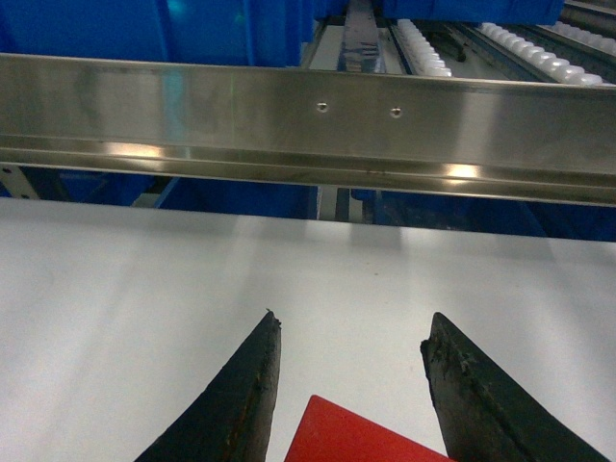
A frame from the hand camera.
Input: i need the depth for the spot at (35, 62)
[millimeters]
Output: Approximately 300 mm.
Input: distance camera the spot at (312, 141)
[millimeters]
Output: Approximately 332 mm.
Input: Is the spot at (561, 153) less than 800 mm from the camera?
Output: Yes.
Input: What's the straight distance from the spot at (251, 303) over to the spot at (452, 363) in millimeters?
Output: Approximately 304 mm.
